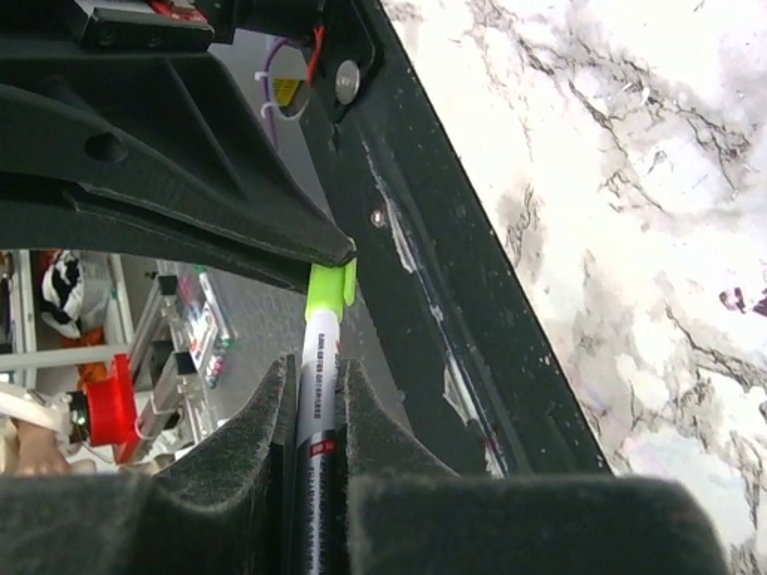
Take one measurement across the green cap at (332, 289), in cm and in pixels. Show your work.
Real size ~ 1.5 cm
Edge pixels: (309, 289), (355, 289)
Size in the image = 355 - 309 = 46 px
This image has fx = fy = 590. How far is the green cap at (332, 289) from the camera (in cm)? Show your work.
Distance = focal length * real size / size in the image = 590 * 1.5 / 46 = 19.2 cm
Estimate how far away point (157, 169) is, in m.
0.15
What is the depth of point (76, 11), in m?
0.14
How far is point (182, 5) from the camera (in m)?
0.17
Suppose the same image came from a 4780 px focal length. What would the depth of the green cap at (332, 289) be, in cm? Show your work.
Distance = focal length * real size / size in the image = 4780 * 1.5 / 46 = 155.9 cm
